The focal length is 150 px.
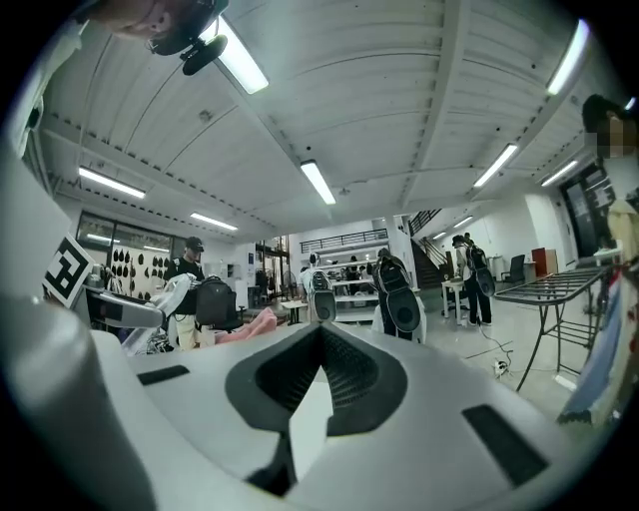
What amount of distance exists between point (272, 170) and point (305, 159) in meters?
0.583

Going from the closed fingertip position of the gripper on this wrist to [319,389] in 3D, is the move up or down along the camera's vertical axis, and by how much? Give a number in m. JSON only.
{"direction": "down", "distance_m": 0.395}

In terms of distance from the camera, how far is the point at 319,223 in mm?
4475

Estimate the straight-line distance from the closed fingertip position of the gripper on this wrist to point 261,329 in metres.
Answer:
1.225

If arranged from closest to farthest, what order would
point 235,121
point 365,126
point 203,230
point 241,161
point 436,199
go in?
point 235,121
point 365,126
point 241,161
point 436,199
point 203,230

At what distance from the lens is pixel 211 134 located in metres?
1.336

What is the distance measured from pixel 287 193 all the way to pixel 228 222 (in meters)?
1.979

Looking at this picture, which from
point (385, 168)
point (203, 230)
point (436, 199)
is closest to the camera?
point (385, 168)

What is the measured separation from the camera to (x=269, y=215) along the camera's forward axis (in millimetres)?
3913

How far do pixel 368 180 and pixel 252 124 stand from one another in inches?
77.13

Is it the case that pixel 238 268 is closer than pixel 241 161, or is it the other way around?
pixel 241 161

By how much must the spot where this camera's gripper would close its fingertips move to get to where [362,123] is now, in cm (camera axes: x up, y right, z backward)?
(162.2, 52.0, -138.9)

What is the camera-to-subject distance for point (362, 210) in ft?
13.322

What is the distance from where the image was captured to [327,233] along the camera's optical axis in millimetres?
5142

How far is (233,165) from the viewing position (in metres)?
1.964

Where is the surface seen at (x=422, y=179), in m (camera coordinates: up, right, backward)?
(1.472, 2.091, -2.590)

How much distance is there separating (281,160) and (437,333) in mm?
3746

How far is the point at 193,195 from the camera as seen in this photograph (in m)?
2.274

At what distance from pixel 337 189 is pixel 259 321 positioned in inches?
107.05

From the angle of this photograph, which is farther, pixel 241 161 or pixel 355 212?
pixel 355 212

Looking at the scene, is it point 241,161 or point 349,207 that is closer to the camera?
point 241,161

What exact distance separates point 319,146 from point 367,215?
8.492ft

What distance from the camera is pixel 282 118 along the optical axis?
1.364 metres

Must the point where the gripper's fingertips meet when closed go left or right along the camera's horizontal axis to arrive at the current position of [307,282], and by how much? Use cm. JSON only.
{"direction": "left", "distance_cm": 21.2}

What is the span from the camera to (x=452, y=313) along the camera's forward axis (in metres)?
2.533

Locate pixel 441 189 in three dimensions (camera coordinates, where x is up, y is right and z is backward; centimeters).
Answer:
(147.8, 289.5, -290.5)

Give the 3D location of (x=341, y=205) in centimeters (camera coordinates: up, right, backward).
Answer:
(115.3, 52.6, -370.3)
